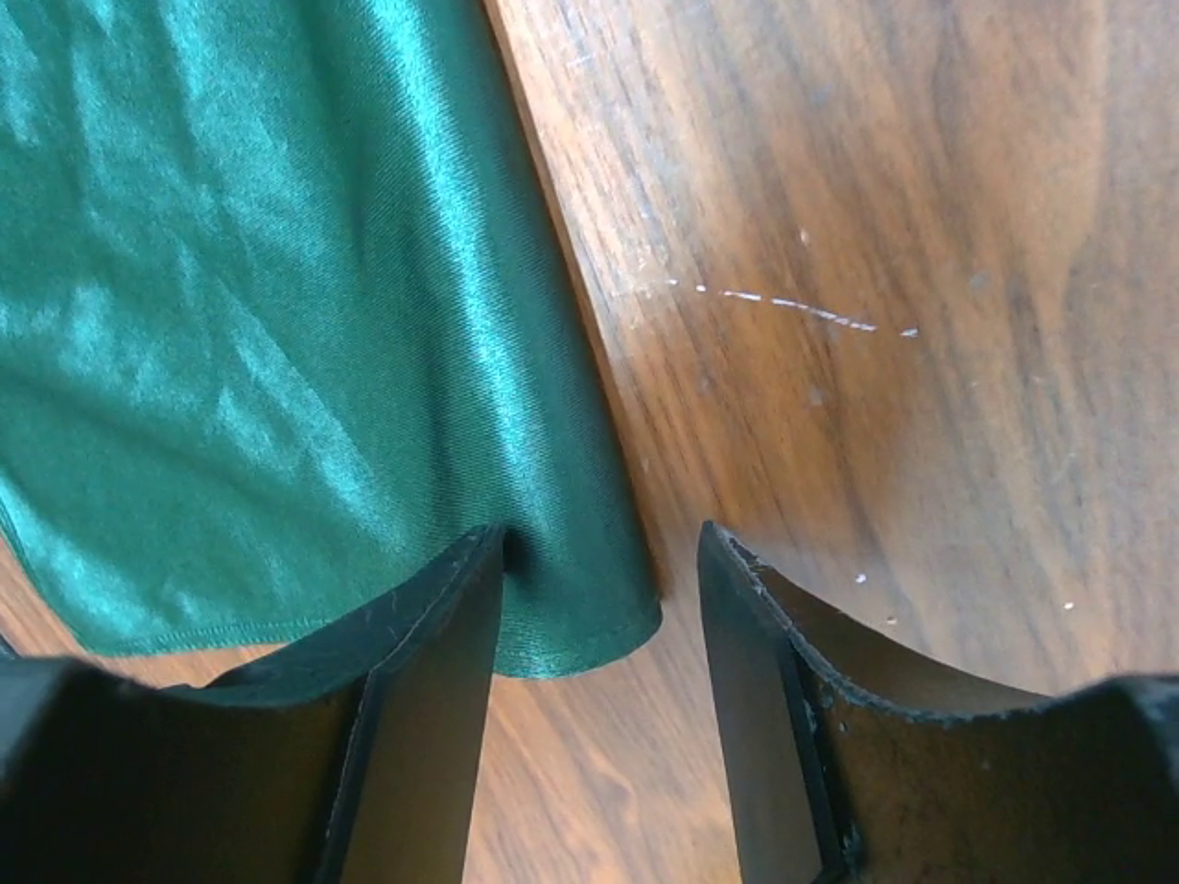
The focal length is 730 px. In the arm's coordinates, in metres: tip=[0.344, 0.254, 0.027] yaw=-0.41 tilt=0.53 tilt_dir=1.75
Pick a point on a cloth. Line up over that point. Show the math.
Cloth: pixel (297, 360)
Spot straight below the gripper: (600, 535)
Error right in the image: about -0.082 m
Error up in the image: about 0.025 m
Image right, in the arm's axes = (cos(yaw), sin(yaw)) = (cos(-0.41), sin(-0.41)) = (0.917, -0.399)
Image up, in the arm's axes = (-sin(yaw), cos(yaw)) = (0.399, 0.917)
Move = error right * image right + error up * image up = -0.082 * (0.917, -0.399) + 0.025 * (0.399, 0.917) = (-0.065, 0.056) m
Target = tip + move = (0.344, 0.254) + (-0.065, 0.056) = (0.279, 0.310) m
Distance to move = sqrt((-0.065)^2 + 0.056^2) = 0.086 m
Already lined up (within 0.02 m)? 0.086 >= 0.02, so no
